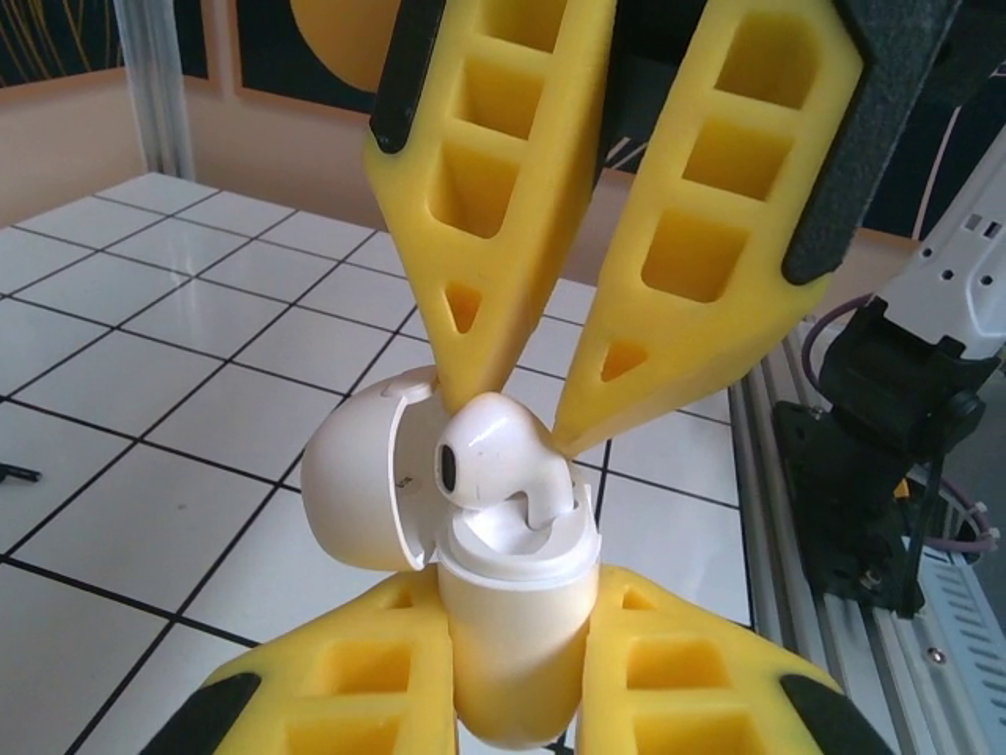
**Question:** Is a gripper opening of 0.04 metres too small to fit around the white earbud at 480,456?
**Answer:** No.

**Question:** Does the white earbud at 480,456 need to move down or up in the image so that it reaches the white charging case at 506,631?
**Answer:** Down.

